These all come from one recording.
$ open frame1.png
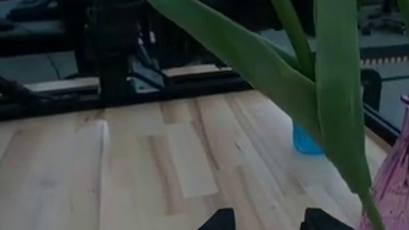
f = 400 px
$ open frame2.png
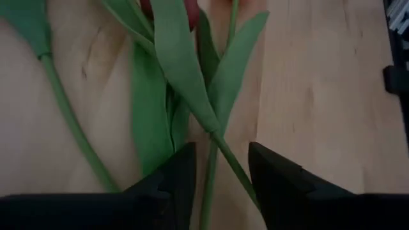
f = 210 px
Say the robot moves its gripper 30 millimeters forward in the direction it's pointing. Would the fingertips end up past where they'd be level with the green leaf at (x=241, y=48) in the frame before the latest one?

yes

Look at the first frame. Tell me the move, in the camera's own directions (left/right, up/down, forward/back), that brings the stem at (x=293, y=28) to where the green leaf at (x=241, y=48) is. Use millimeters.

left 16 millimeters / down 7 millimeters / back 5 millimeters

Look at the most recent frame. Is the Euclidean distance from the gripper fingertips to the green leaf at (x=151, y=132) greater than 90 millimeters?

no

